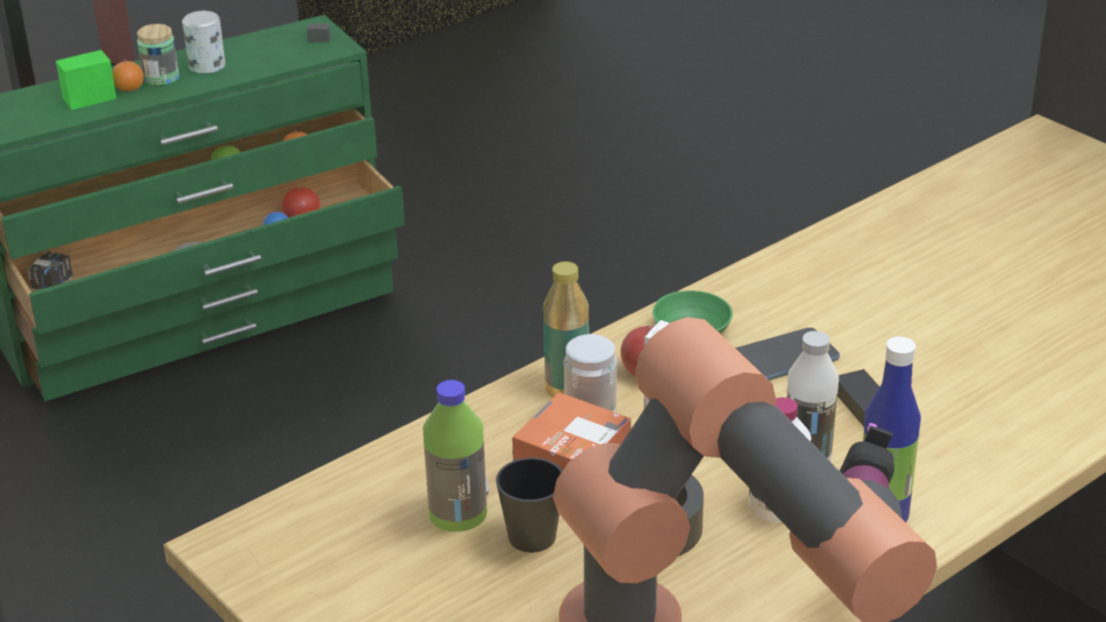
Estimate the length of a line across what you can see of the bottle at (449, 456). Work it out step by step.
Actual size ≈ 6.5 cm
Edges: (424, 458), (484, 454)
Size in pixels = √((484 - 424)² + (458 - 454)²) = 60 px
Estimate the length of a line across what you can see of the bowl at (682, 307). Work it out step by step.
Actual size ≈ 10.1 cm
Edges: (655, 303), (732, 316)
Size in pixels = √((732 - 655)² + (316 - 303)²) = 78 px
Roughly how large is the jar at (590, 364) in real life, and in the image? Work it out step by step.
Actual size ≈ 8.1 cm
Edges: (590, 334), (590, 403)
Size in pixels = 403 - 334 = 69 px
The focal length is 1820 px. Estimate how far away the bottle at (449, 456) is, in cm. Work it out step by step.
Depth = focal length × actual size / size in pixels = 1820 × 6.5 / 60 = 197.2 cm
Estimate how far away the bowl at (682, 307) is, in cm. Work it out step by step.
Depth = focal length × actual size / size in pixels = 1820 × 10.1 / 78 = 235.7 cm
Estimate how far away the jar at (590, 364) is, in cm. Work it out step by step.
Depth = focal length × actual size / size in pixels = 1820 × 8.1 / 69 = 213.7 cm
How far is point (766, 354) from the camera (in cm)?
230.4
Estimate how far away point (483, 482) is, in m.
2.03
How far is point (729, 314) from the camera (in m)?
2.34
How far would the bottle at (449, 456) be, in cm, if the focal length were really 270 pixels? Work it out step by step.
Depth = focal length × actual size / size in pixels = 270 × 6.5 / 60 = 29.2 cm
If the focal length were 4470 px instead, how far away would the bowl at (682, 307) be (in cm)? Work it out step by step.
Depth = focal length × actual size / size in pixels = 4470 × 10.1 / 78 = 578.8 cm
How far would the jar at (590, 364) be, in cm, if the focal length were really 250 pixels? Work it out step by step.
Depth = focal length × actual size / size in pixels = 250 × 8.1 / 69 = 29.3 cm
